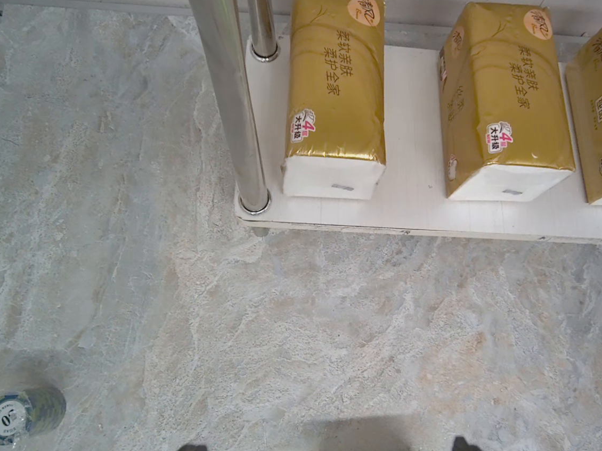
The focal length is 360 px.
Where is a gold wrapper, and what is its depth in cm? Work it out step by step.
Location: (337, 40)
Edges: (290, 74), (383, 79)
Apparent span = √((383 - 290)² + (79 - 74)²) = 93 px
Physical span ≈ 7.5 cm
Distance = focal length · physical span / apparent span = 360 · 7.5 / 93 = 29.0 cm
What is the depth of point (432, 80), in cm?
38.3
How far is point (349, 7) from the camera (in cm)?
30.0
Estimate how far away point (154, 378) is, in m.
0.35
